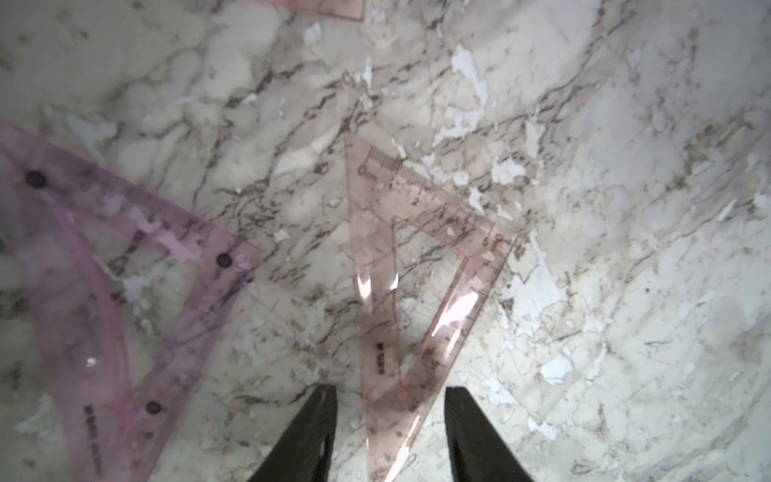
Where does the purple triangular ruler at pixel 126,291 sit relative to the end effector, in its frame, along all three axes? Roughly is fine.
Left: 80 millimetres; up: 40 millimetres; forward: 5 millimetres
